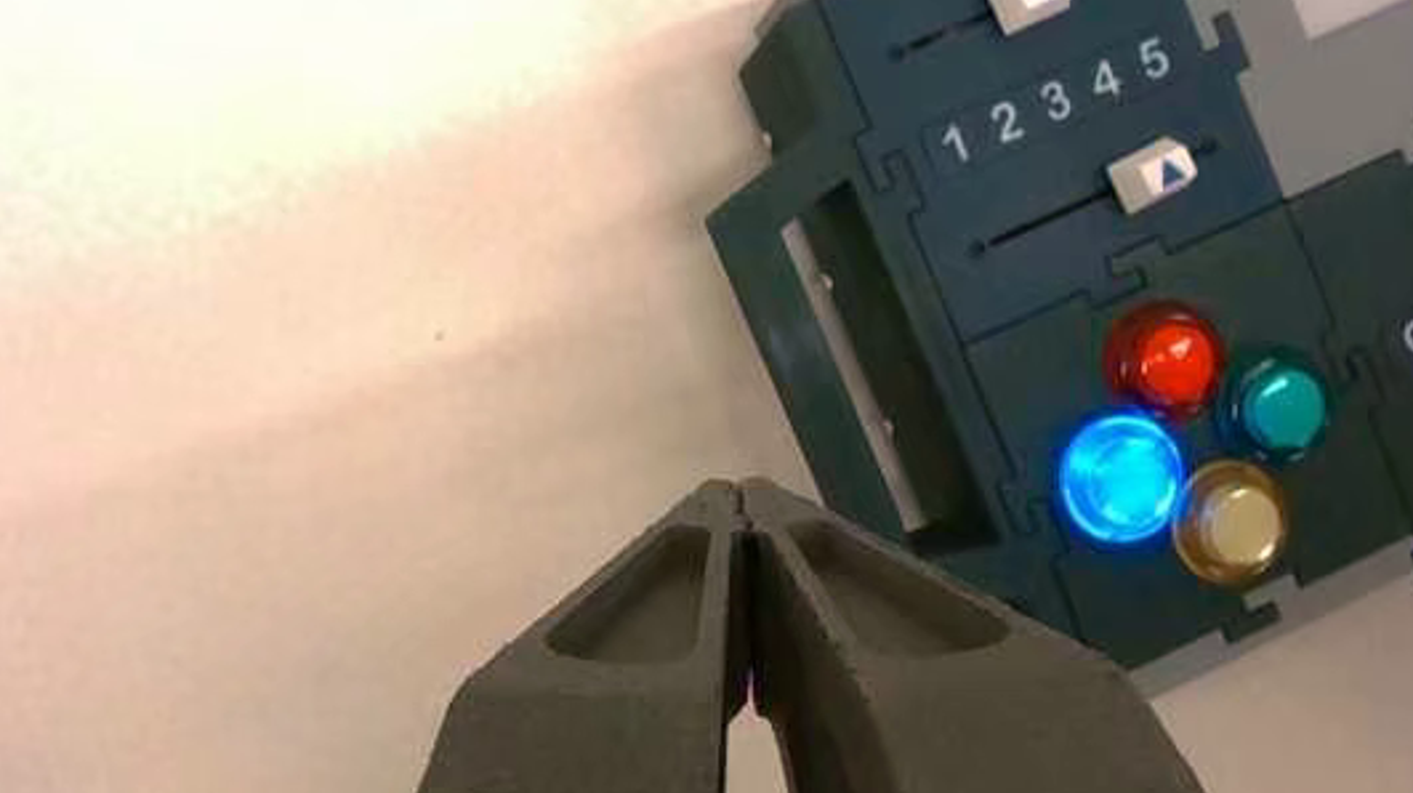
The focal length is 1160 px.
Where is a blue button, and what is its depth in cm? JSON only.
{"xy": [1121, 475], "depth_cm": 30.0}
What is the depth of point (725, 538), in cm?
11.8
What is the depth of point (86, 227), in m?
0.367
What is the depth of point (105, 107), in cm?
36.7
